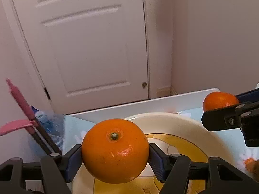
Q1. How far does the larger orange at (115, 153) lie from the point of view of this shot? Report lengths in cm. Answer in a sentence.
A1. The distance from the camera to the larger orange at (115, 153) is 12.1cm.

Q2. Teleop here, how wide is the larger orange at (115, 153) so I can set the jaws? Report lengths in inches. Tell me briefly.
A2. The larger orange at (115, 153) is approximately 2.0in in width.

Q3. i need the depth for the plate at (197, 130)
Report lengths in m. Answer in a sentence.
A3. The estimated depth of the plate at (197, 130) from the camera is 0.233m.

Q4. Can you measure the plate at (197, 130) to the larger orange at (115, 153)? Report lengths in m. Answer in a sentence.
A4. The actual distance between the plate at (197, 130) and the larger orange at (115, 153) is close to 0.161m.

